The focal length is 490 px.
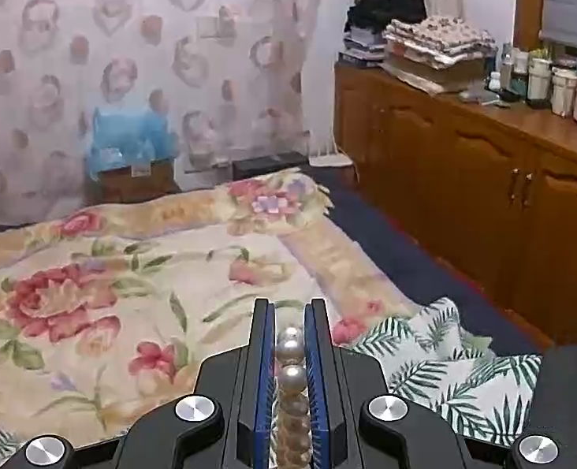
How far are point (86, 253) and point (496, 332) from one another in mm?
988

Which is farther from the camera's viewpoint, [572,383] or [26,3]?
[26,3]

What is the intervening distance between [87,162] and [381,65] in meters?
1.321

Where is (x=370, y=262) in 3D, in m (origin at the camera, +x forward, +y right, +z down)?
(1.167, 0.199, 0.070)

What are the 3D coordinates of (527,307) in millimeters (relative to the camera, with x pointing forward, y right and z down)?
(1472, 795, 257)

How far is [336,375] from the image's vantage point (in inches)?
3.66

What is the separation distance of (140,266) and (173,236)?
0.145 meters

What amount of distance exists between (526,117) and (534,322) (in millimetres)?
685

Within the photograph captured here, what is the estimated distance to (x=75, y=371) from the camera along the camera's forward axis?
2.682 feet

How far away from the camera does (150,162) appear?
185.9 cm

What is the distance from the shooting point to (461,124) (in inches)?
62.32

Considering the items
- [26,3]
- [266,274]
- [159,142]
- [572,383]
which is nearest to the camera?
[572,383]

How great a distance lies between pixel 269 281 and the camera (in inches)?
43.24

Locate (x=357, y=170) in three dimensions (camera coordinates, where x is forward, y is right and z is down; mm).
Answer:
(2269, 326, -300)

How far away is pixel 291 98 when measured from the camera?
214.2cm

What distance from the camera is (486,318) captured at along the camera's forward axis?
37.55 inches

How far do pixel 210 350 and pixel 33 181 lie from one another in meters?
1.383

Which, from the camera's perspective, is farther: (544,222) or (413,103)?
(413,103)

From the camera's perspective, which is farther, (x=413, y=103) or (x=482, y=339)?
(x=413, y=103)

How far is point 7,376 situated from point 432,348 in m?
0.796

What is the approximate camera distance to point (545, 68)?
1536mm

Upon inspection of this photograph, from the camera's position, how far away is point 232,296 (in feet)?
3.439

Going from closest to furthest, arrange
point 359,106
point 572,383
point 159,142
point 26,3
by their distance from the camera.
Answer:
1. point 572,383
2. point 26,3
3. point 159,142
4. point 359,106
